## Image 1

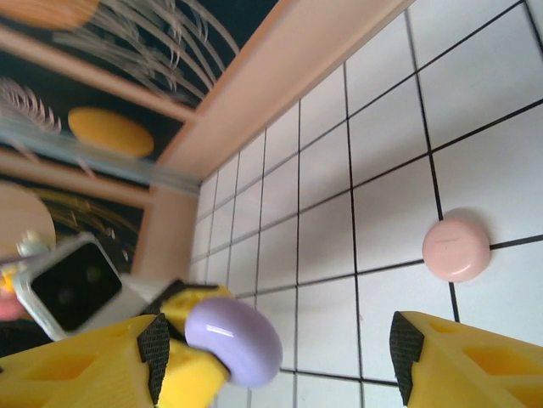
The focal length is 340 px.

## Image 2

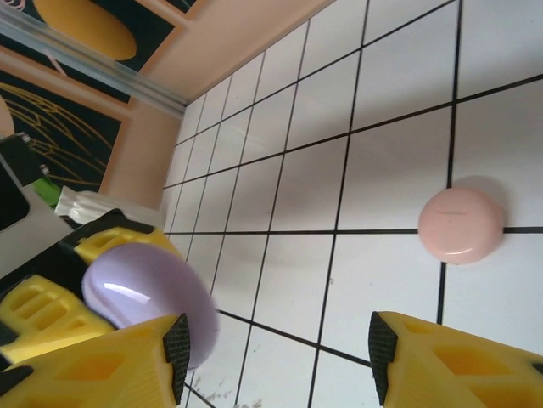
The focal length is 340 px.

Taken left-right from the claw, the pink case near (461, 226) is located 11.3 centimeters right.
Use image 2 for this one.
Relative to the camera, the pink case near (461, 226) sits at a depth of 20.3 centimeters.
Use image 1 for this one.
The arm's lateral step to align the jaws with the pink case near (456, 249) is 13.7 centimeters right.
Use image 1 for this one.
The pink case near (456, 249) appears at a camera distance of 25.0 centimeters.
